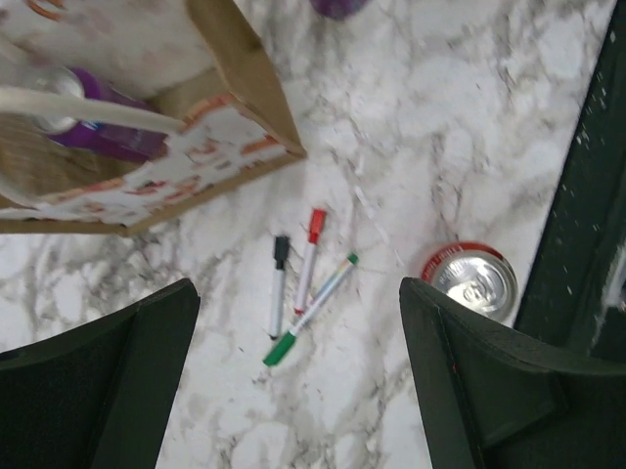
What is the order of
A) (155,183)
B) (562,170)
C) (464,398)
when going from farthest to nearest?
(562,170) > (155,183) > (464,398)

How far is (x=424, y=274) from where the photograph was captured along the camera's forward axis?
264 millimetres

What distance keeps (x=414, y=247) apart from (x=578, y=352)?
172 mm

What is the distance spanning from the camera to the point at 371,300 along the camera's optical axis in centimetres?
37.2

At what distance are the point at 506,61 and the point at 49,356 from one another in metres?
0.40

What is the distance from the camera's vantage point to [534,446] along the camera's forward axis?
0.205 ft

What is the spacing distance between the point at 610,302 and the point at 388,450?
245 mm

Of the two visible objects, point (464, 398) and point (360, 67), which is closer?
point (464, 398)

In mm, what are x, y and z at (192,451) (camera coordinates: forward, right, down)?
(407, -133, 227)

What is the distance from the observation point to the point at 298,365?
0.39 metres

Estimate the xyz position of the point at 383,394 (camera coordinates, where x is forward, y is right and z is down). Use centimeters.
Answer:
(37.1, 6.5, 15.0)

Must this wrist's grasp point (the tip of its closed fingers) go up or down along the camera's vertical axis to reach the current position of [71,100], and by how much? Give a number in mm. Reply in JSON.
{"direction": "up", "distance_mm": 81}

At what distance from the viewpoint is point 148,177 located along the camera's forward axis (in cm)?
26.7

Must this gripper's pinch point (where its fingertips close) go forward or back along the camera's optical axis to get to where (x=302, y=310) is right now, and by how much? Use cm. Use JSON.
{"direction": "forward", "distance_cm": 22.7}

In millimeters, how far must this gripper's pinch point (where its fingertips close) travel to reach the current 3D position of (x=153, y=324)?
56

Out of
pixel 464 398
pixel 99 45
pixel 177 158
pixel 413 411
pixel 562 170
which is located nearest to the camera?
pixel 464 398

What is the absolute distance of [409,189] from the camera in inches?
14.36

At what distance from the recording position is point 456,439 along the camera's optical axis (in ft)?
0.30

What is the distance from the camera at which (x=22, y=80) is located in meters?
0.31

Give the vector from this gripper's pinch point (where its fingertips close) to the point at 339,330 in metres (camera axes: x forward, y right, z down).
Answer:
(0.229, 0.030, 0.071)

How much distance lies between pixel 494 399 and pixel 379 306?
0.30 metres

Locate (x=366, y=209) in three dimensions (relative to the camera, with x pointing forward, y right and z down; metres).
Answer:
(0.372, 0.048, -0.029)

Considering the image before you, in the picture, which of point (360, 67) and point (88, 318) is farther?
point (88, 318)

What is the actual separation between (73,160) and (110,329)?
0.35m

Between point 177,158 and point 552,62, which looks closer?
point 177,158

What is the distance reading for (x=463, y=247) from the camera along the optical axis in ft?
0.84

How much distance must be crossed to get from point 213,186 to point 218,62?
6.56 inches
